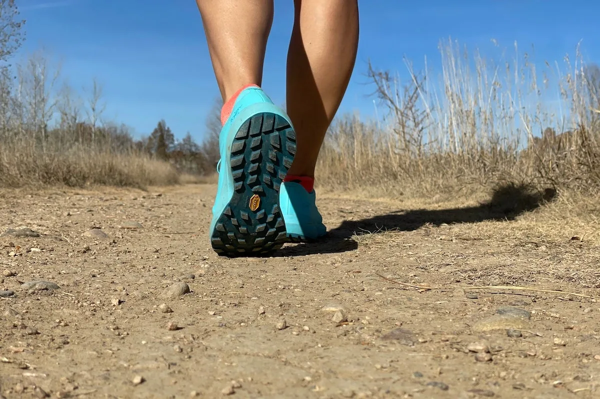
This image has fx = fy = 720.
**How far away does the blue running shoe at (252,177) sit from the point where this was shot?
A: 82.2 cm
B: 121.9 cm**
A

